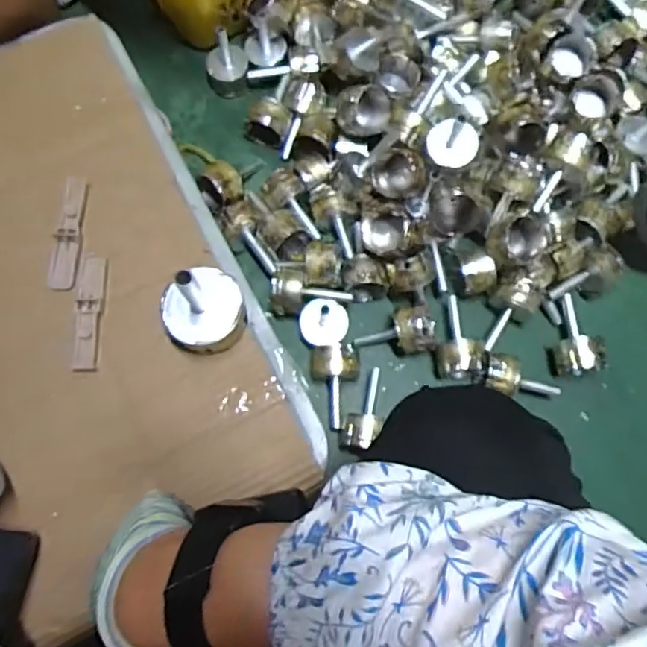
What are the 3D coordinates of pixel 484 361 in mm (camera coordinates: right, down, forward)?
(204, 49, 713)

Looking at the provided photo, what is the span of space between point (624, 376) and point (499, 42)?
494 millimetres

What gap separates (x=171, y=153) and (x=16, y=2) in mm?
212

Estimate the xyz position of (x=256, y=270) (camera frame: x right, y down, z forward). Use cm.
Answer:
(-9.8, -7.7, 81.3)

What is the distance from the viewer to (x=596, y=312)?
78.7cm

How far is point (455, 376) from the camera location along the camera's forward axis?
2.411 ft

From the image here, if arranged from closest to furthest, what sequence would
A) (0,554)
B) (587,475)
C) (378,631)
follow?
(378,631) → (0,554) → (587,475)

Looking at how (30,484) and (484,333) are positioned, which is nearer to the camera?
(30,484)

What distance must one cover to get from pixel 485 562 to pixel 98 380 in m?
0.341

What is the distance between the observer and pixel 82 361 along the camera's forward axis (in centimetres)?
45.9

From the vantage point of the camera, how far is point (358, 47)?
0.799 m

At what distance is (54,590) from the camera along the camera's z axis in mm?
420

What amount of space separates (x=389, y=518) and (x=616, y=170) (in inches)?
27.92

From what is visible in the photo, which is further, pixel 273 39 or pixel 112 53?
pixel 273 39

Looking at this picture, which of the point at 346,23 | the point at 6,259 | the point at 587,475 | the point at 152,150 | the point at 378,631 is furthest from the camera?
the point at 346,23

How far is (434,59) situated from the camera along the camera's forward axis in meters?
0.763

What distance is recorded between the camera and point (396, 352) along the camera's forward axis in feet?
2.543

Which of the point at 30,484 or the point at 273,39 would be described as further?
the point at 273,39

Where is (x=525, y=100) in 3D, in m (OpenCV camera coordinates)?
(0.271, -0.299, 0.753)

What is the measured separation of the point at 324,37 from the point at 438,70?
0.206m

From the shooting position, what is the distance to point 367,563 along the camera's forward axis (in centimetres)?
24.8

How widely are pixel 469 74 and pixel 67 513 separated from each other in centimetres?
71.7

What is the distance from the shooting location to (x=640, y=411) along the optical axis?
2.523 ft
